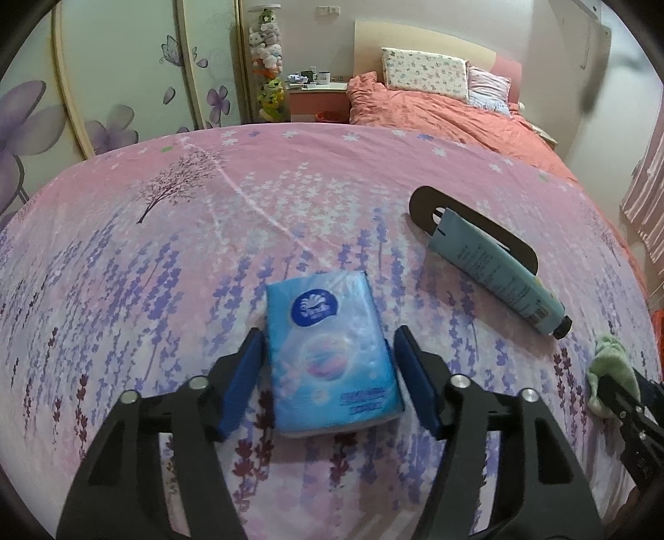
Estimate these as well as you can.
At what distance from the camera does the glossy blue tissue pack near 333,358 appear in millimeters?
98
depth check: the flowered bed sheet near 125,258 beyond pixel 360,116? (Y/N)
N
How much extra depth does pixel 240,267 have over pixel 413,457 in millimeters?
65
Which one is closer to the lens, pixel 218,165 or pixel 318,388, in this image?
pixel 318,388
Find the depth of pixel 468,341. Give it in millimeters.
126
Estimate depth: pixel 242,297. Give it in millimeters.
141
